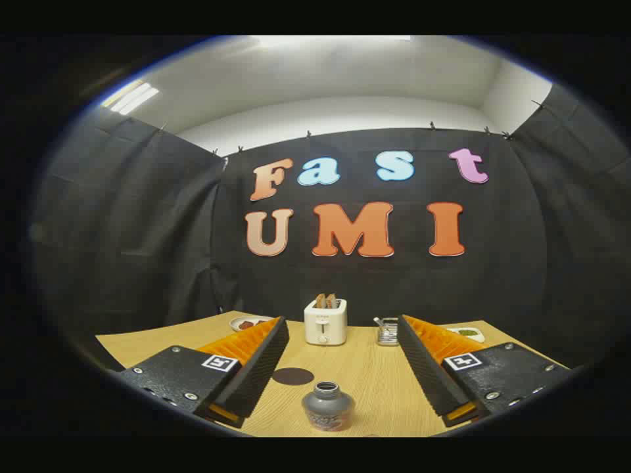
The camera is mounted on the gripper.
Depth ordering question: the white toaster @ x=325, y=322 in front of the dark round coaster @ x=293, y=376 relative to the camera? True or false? false
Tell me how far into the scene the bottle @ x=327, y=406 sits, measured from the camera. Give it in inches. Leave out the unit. 9.4
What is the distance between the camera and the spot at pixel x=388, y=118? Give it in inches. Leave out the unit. 50.6
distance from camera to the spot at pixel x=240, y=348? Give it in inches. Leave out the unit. 3.9
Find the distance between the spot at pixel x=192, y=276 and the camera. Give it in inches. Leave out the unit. 40.2
